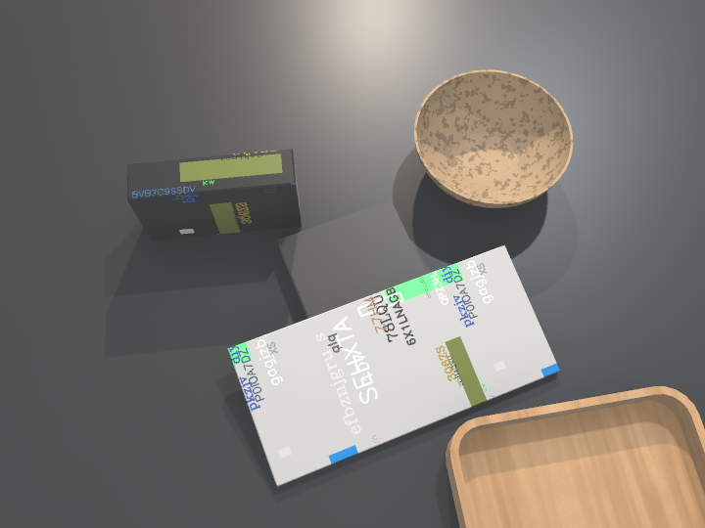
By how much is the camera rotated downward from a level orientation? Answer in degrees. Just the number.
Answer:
67
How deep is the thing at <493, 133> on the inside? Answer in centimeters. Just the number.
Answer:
3.0
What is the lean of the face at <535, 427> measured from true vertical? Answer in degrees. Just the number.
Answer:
90
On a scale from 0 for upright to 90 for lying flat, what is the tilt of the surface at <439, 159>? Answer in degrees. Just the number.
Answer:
49
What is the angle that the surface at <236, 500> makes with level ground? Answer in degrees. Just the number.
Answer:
0
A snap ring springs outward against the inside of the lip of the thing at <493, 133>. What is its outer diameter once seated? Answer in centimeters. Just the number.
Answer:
8.5
